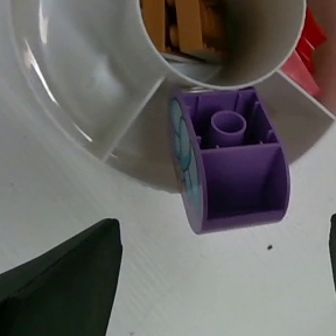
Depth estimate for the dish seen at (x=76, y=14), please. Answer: about 0.261 metres
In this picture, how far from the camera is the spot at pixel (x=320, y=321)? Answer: about 0.322 metres
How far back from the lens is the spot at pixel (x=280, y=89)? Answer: about 0.200 metres
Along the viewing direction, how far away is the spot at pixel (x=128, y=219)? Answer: about 0.289 metres
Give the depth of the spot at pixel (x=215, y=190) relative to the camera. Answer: about 0.164 metres
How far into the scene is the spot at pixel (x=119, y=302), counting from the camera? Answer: about 0.296 metres
